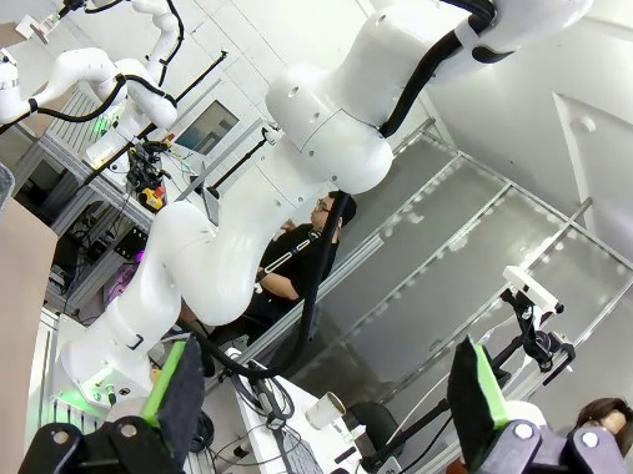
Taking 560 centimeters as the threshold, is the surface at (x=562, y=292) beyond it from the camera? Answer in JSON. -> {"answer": false}
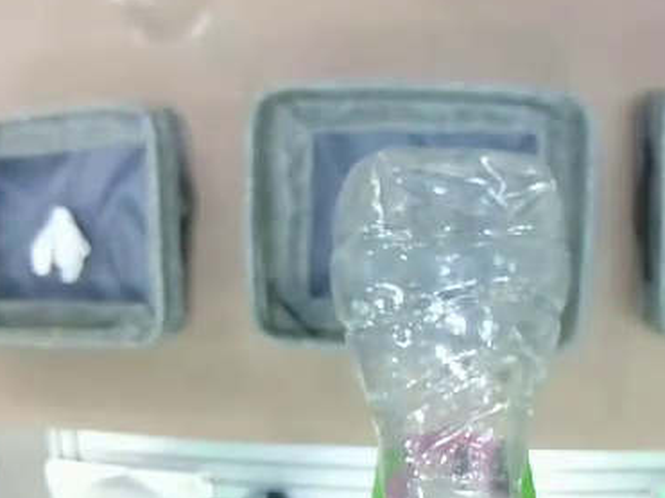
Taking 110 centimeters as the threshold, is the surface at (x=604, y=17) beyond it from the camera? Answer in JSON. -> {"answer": false}
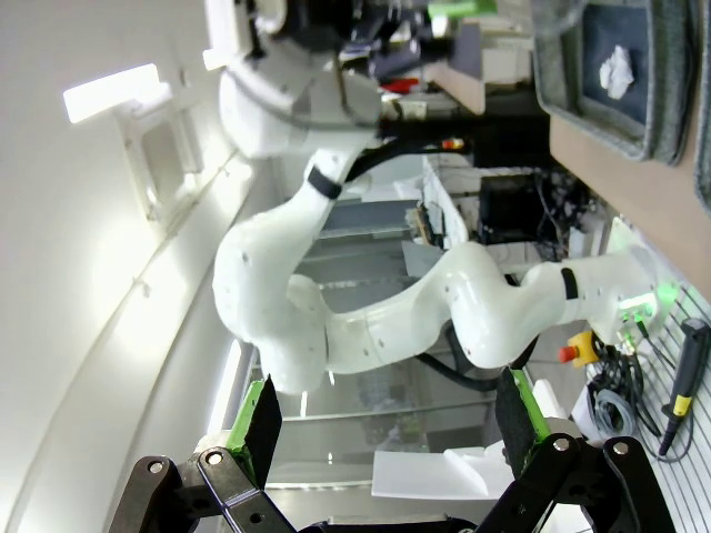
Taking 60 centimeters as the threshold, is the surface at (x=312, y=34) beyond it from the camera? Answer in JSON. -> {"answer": false}
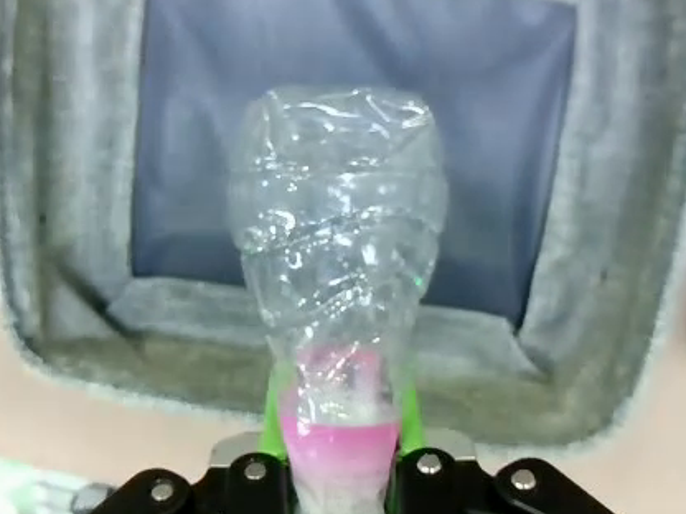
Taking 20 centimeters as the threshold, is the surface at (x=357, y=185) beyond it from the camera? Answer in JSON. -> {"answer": false}
